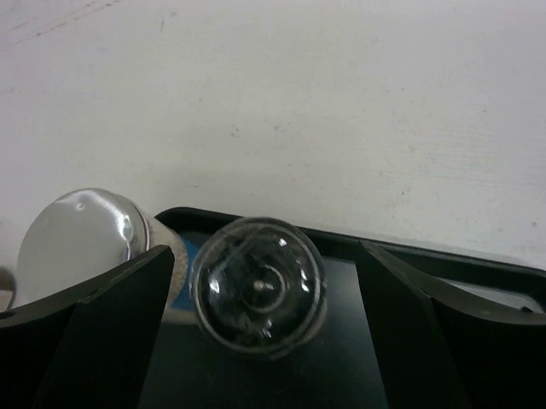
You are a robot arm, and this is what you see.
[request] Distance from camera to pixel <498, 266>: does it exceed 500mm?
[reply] no
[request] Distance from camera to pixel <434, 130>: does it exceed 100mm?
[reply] yes
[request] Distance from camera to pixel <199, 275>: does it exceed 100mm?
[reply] yes
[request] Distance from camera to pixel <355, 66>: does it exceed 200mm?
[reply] yes
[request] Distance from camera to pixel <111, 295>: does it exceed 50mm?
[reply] yes
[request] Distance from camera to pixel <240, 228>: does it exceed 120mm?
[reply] yes
